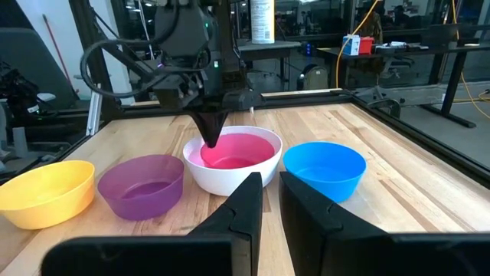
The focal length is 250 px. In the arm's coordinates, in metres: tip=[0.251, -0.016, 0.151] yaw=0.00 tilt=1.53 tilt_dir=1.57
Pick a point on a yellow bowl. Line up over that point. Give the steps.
Yellow bowl: pixel (47, 191)
Spot straight below the gripper: below the picture
Error right in the picture: about -0.337 m
Error up in the picture: about 0.232 m
Picture right, in the arm's axes = (cos(yaw), sin(yaw)) = (cos(0.00), sin(0.00)) = (1.000, 0.000)
Picture up, in the arm's axes = (-sin(yaw), cos(yaw)) = (0.000, 1.000)
Move = error right * picture right + error up * picture up = -0.337 * (1.000, 0.000) + 0.232 * (0.000, 1.000) = (-0.337, 0.232) m
New position = tip + move = (0.251, -0.016) + (-0.337, 0.232) = (-0.086, 0.216) m
Distance to move = sqrt((-0.337)^2 + 0.232^2) = 0.409 m
Lined up to begin with (within 0.02 m)? 0.409 >= 0.02, so no
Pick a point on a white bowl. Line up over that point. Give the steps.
White bowl: pixel (229, 178)
Spot straight below the gripper: below the picture
Error right in the picture: about -0.043 m
Error up in the picture: about 0.190 m
Picture right, in the arm's axes = (cos(yaw), sin(yaw)) = (cos(0.00), sin(0.00)) = (1.000, 0.000)
Picture up, in the arm's axes = (-sin(yaw), cos(yaw)) = (0.000, 1.000)
Move = error right * picture right + error up * picture up = -0.043 * (1.000, 0.000) + 0.190 * (0.000, 1.000) = (-0.043, 0.190) m
New position = tip + move = (0.251, -0.016) + (-0.043, 0.190) = (0.208, 0.174) m
Distance to move = sqrt((-0.043)^2 + 0.190^2) = 0.195 m
Lined up to begin with (within 0.02 m)? 0.195 >= 0.02, so no
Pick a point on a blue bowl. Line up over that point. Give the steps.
Blue bowl: pixel (325, 169)
Spot straight below the gripper: below the picture
Error right in the picture: about 0.109 m
Error up in the picture: about 0.271 m
Picture right, in the arm's axes = (cos(yaw), sin(yaw)) = (cos(0.00), sin(0.00)) = (1.000, 0.000)
Picture up, in the arm's axes = (-sin(yaw), cos(yaw)) = (0.000, 1.000)
Move = error right * picture right + error up * picture up = 0.109 * (1.000, 0.000) + 0.271 * (0.000, 1.000) = (0.109, 0.271) m
New position = tip + move = (0.251, -0.016) + (0.109, 0.271) = (0.360, 0.255) m
Distance to move = sqrt(0.109^2 + 0.271^2) = 0.292 m
Lined up to begin with (within 0.02 m)? 0.292 >= 0.02, so no
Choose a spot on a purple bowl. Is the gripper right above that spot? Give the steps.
Purple bowl: pixel (142, 184)
Spot straight below the gripper: below the picture
Error right in the picture: about -0.197 m
Error up in the picture: about 0.256 m
Picture right, in the arm's axes = (cos(yaw), sin(yaw)) = (cos(0.00), sin(0.00)) = (1.000, 0.000)
Picture up, in the arm's axes = (-sin(yaw), cos(yaw)) = (0.000, 1.000)
Move = error right * picture right + error up * picture up = -0.197 * (1.000, 0.000) + 0.256 * (0.000, 1.000) = (-0.197, 0.256) m
New position = tip + move = (0.251, -0.016) + (-0.197, 0.256) = (0.054, 0.240) m
Distance to move = sqrt((-0.197)^2 + 0.256^2) = 0.323 m
Lined up (within 0.02 m)? 0.323 >= 0.02, so no
